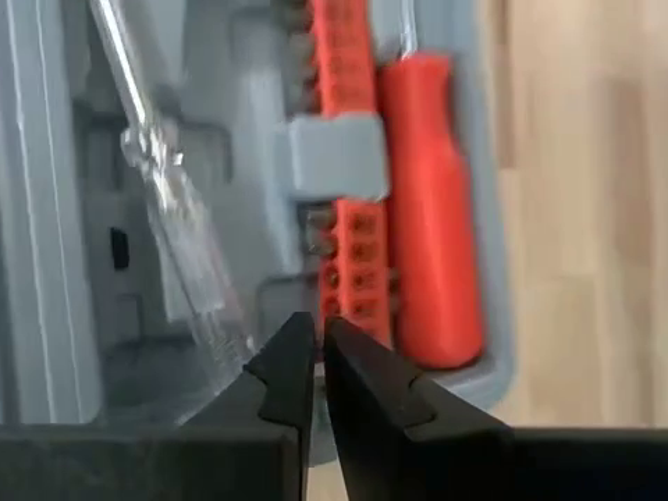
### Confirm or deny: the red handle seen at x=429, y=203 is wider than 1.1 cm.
Yes

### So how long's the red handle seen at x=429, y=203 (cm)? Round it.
9

